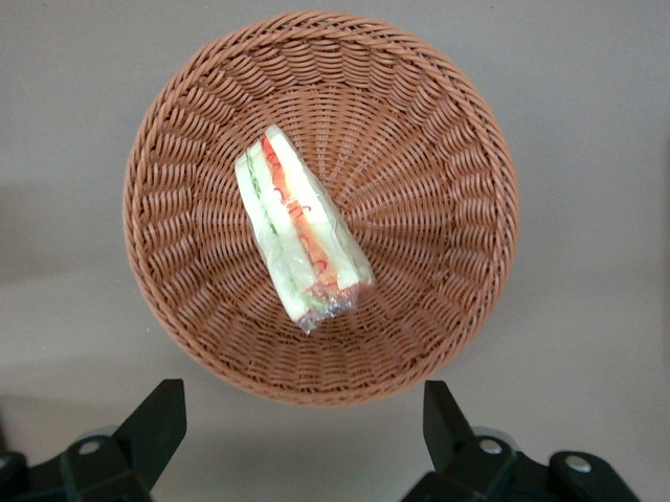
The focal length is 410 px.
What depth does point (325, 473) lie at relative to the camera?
0.410 meters

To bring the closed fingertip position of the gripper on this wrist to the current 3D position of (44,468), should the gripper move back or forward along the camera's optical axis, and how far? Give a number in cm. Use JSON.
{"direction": "back", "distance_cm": 6.0}

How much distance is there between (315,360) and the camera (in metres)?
0.354

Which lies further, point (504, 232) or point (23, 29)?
point (23, 29)

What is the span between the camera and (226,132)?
0.327 metres

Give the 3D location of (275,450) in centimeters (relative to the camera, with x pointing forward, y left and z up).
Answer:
(40.5, 6.2, -19.4)

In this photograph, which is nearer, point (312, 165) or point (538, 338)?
point (312, 165)

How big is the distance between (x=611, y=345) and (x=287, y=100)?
36.5 centimetres

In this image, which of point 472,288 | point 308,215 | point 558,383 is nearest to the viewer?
point 308,215

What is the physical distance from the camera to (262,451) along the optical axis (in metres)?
0.406

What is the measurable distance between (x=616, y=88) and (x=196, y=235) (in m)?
0.368

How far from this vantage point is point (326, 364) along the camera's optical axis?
35.1 cm

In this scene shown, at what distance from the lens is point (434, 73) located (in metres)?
0.270

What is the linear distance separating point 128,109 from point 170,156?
2.82 inches

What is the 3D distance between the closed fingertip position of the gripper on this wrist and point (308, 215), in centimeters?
12.2

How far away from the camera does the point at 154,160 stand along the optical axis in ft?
0.978

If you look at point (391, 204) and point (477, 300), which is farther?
point (391, 204)

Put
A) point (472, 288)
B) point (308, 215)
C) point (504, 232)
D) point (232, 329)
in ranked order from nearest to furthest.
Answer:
point (308, 215) < point (504, 232) < point (472, 288) < point (232, 329)

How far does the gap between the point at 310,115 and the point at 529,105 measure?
0.179m

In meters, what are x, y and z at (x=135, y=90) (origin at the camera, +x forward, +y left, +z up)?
(0.332, 0.167, 0.137)

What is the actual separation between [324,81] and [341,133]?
0.042 m

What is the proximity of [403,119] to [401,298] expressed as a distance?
14.9cm

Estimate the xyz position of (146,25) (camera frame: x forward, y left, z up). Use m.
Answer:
(0.322, 0.153, 0.185)

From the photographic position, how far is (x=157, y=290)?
1.027 ft

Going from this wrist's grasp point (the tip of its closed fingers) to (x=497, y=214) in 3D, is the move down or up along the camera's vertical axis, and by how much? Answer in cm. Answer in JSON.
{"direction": "up", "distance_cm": 8.3}

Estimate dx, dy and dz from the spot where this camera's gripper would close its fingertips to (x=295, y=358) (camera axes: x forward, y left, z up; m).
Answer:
(0.191, 0.025, -0.036)

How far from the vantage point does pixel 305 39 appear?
0.274 metres
